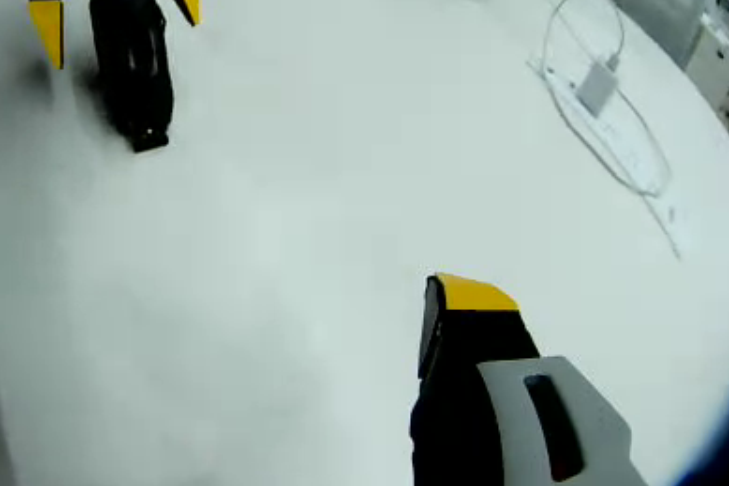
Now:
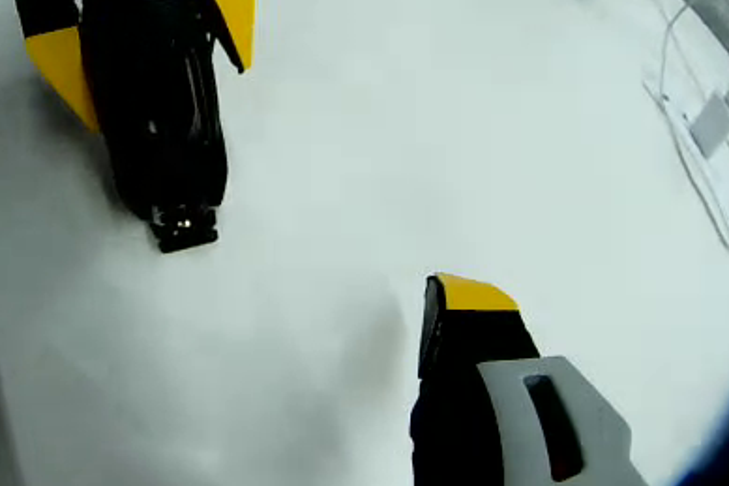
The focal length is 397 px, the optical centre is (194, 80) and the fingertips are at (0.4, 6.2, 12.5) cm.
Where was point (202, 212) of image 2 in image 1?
[158, 124]
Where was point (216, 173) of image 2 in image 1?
[166, 100]
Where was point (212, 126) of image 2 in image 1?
[164, 71]
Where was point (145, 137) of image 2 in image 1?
[126, 69]
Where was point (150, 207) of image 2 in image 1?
[127, 122]
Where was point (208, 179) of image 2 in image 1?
[166, 102]
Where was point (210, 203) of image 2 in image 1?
[163, 120]
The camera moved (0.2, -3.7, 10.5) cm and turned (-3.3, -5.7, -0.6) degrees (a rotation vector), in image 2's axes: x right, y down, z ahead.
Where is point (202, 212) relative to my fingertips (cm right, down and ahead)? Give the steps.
Match in image 1: (158, 124)
Lens distortion: small
Without the rotation = (158, 124) rotated by (3.3, 5.7, 0.6) degrees = (197, 101)
Shift in y = 101 − 212 = -111 px
Pixels from centre = 101 − 80 = 21 px
Depth = (focal length × move down − pixels from centre × move ahead) / shift = (397 × (-3.7) − 21 × 10.5) / (-111) = (-1468.9 − 220.5) / (-111) = -1689.4 / (-111) = 15.2 cm
Right of the camera ≈ 0.3 cm
Down from the camera ≈ 5.3 cm
Offset = (right, down, depth) − fingertips = (0.3, 5.3, 15.2) − (0.4, 6.2, 12.5) = (-0.1, -0.9, 2.7) cm
Would the fingertips close on that exact spot? no
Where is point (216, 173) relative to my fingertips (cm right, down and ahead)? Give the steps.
Match in image 1: (166, 100)
Lens distortion: small
Without the rotation = (166, 100) rotated by (3.3, 5.7, 0.6) degrees = (205, 77)
Shift in y = 77 − 173 = -96 px
Pixels from centre = 77 − 80 = -3 px
Depth = (focal length × move down − pixels from centre × move ahead) / shift = (397 × (-3.7) − (-3) × 10.5) / (-96) = (-1468.9 − (-31.5)) / (-96) = -1437.4 / (-96) = 15.0 cm
Right of the camera = (x − centre x) × depth / focal length = (216 − 194) × 15.0 / 397 = 0.8 cm
Down from the camera = (y − centre y) × depth / focal length = (173 − 80) × 15.0 / 397 = 3.5 cm
Offset = (right, down, depth) − fingertips = (0.8, 3.5, 15.0) − (0.4, 6.2, 12.5) = (0.4, -2.7, 2.5) cm
Would the fingertips close on that exact spot? no
